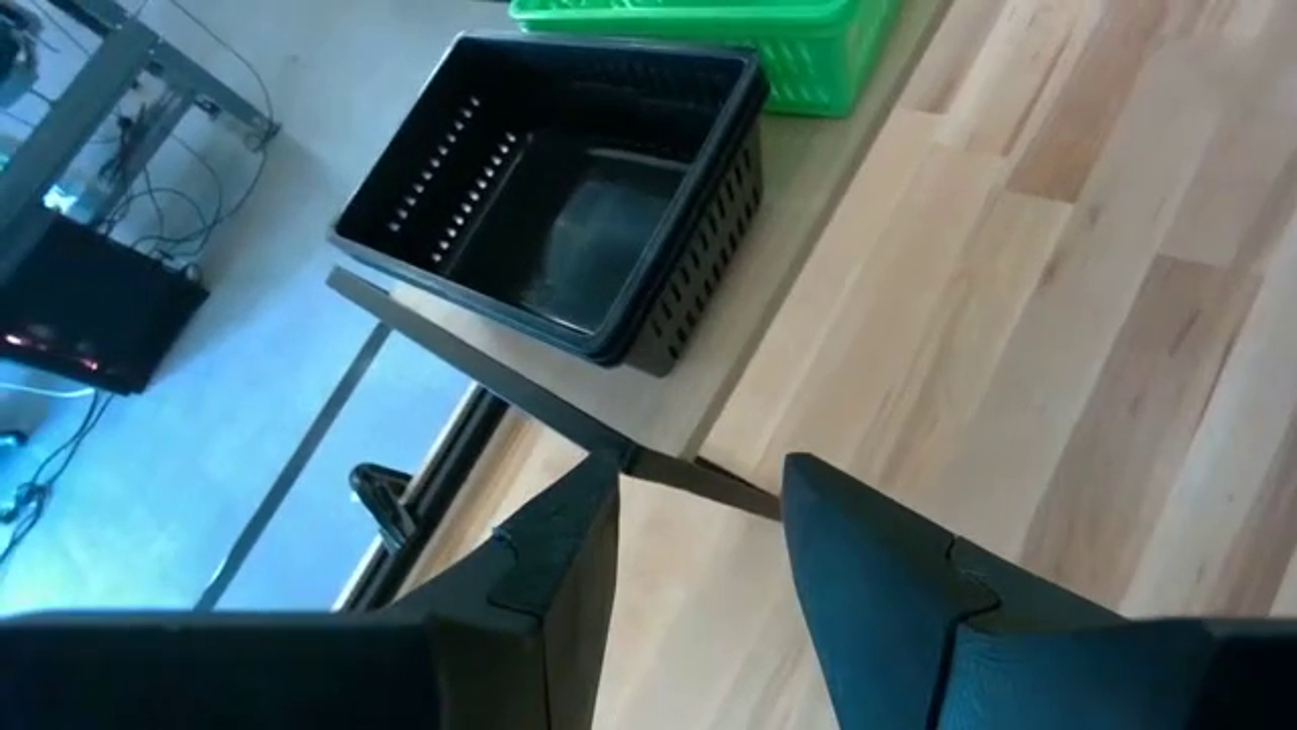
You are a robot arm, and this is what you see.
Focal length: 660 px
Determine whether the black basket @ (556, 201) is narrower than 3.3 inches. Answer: no
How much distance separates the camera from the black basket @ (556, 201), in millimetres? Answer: about 304 millimetres
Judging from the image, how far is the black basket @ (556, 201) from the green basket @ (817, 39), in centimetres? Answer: about 13.4 centimetres
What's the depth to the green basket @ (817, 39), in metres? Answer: about 0.223 metres
